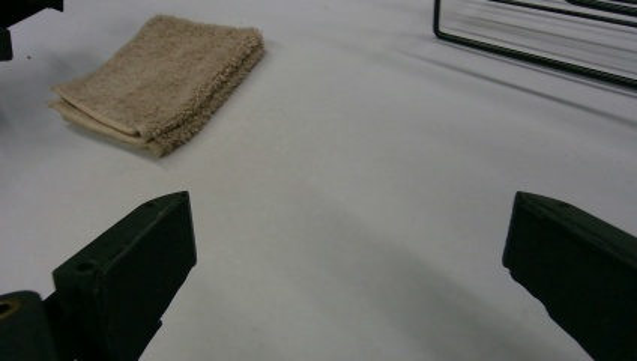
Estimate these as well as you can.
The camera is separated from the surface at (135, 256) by 65 mm.
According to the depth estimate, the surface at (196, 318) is 148 mm from the camera.
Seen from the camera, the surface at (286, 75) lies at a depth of 242 mm.
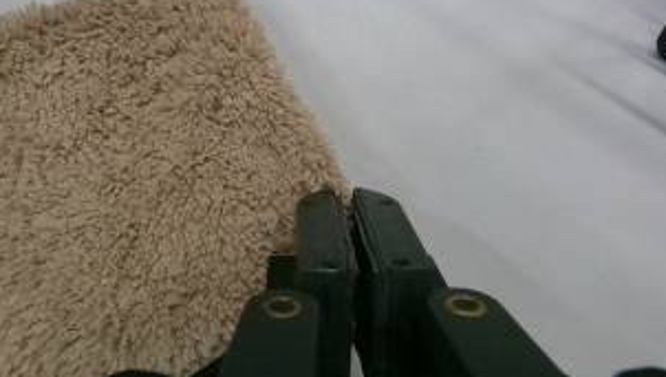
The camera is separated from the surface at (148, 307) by 89 mm.
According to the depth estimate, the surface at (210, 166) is 104 mm from the camera.
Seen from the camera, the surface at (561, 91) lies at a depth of 155 mm.
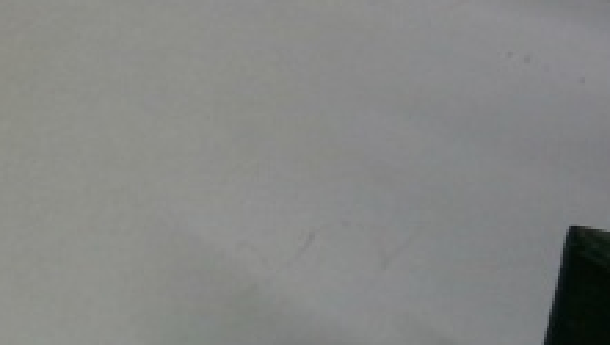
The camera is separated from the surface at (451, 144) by 165 mm.
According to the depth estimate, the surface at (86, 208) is 163 mm from the camera.
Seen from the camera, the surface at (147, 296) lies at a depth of 144 mm.
